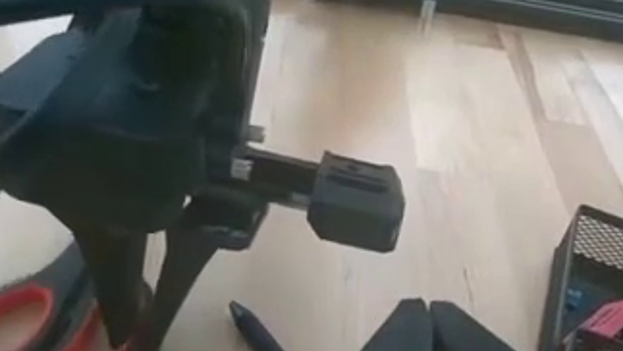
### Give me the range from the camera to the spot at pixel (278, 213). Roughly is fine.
34 centimeters

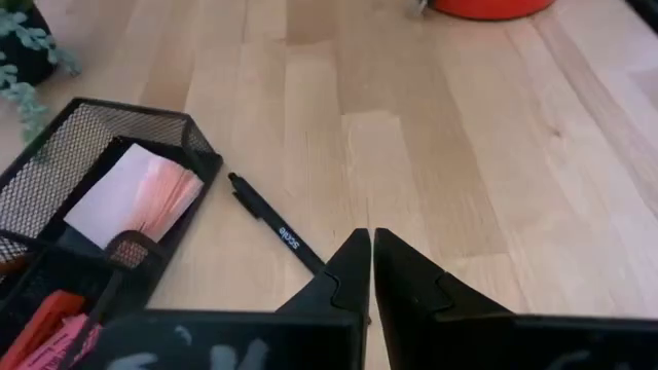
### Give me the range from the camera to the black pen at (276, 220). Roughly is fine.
22 centimeters

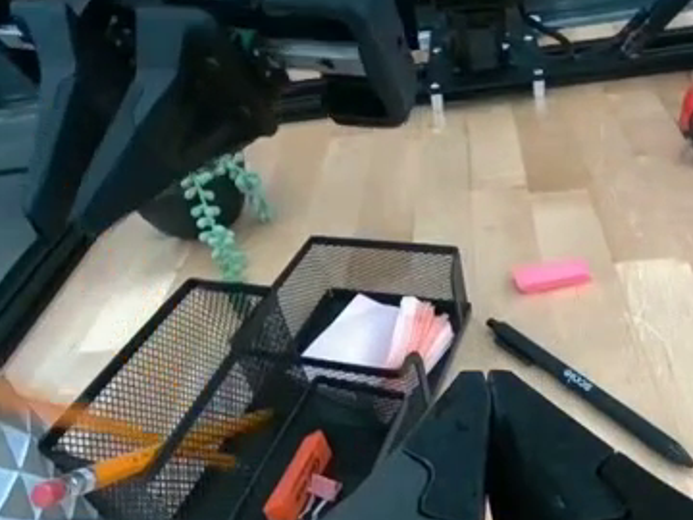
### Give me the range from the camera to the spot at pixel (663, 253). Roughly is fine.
40 centimeters

